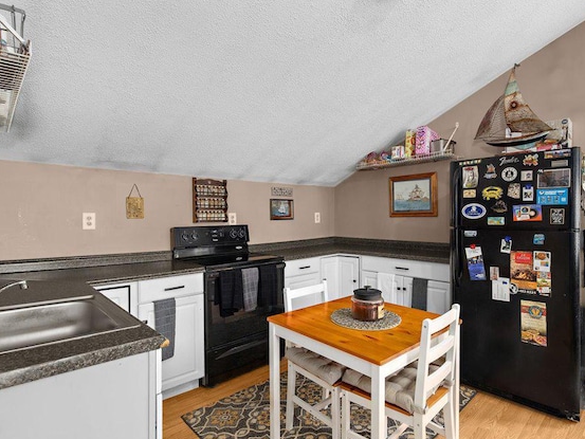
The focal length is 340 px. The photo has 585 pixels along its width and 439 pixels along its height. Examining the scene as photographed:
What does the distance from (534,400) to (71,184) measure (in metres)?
3.50

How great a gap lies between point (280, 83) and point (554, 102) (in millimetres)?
2181

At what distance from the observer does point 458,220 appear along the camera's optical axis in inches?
94.9

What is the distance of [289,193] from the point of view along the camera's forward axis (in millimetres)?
3871

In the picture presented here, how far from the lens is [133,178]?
9.36 ft

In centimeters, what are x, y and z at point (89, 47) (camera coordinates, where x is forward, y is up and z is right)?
(172, 83, -97)

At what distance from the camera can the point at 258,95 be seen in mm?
2375

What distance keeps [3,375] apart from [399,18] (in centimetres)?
236

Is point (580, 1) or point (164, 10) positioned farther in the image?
point (580, 1)

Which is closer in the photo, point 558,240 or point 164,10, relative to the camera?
point 164,10

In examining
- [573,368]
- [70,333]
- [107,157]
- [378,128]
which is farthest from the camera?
[378,128]

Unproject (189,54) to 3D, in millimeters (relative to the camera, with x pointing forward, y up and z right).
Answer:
(1920, 899, -556)

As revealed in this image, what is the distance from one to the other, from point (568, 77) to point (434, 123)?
108 centimetres

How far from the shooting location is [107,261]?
269 centimetres

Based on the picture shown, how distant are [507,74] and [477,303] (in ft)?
6.56

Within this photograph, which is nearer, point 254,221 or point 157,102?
point 157,102

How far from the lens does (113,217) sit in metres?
2.76

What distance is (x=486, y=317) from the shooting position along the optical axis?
228cm

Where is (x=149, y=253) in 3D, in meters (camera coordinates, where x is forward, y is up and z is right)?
(2.89, -0.28, -1.17)

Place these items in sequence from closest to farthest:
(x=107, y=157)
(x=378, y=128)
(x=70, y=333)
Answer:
(x=70, y=333)
(x=107, y=157)
(x=378, y=128)

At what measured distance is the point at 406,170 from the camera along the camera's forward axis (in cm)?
354

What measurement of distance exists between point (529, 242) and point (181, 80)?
2.36m

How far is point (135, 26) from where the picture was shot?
5.54ft
